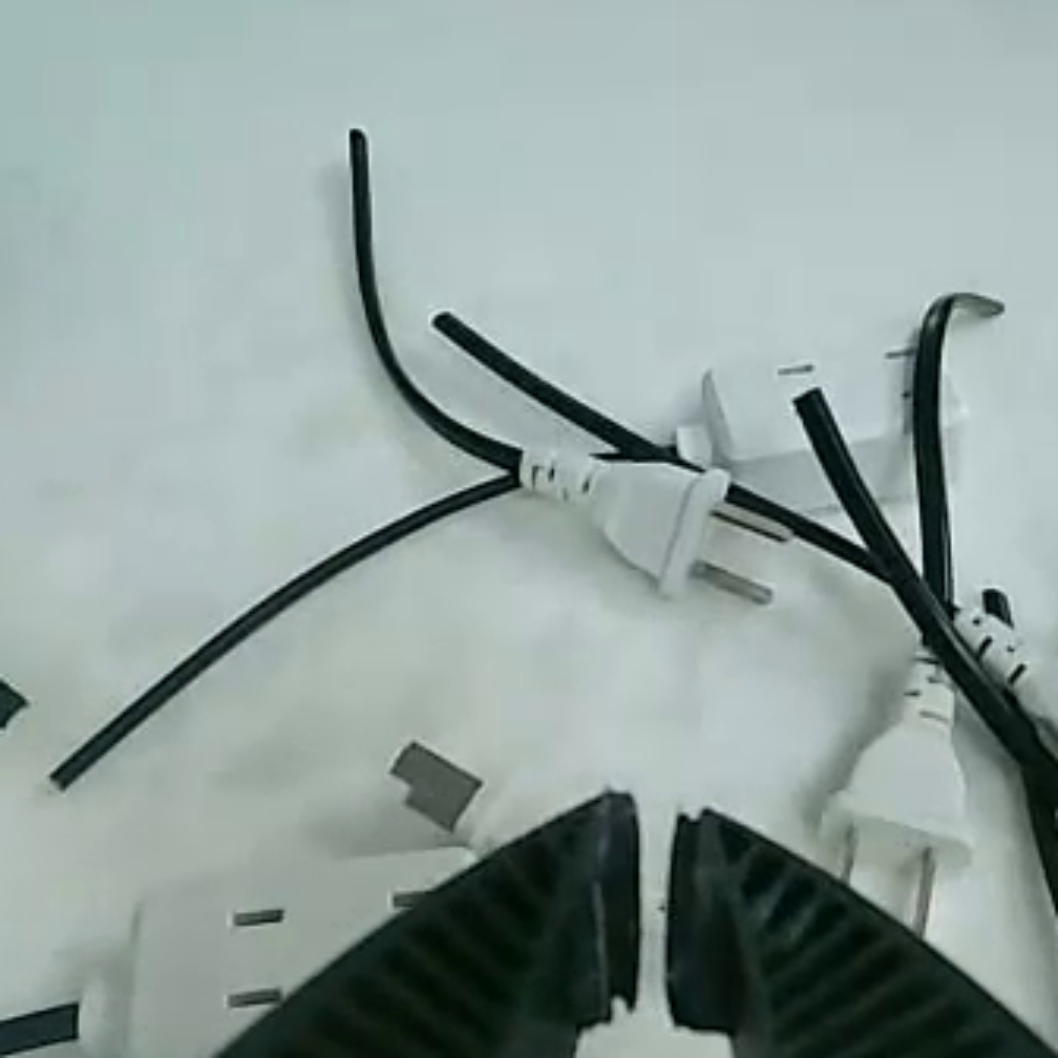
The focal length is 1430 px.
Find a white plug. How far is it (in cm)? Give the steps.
Position in the image: (662, 517)
Endpoints: (643, 571), (656, 464)
Size in pixels = sqrt((656 - 643)**2 + (571 - 464)**2) = 108 px
Actual size ~ 2.0 cm
Depth = focal length * actual size / size in pixels = 1430 * 2.0 / 108 = 26.5 cm
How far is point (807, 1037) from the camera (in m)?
0.097
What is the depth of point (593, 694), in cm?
24.8
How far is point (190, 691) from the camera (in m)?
0.245
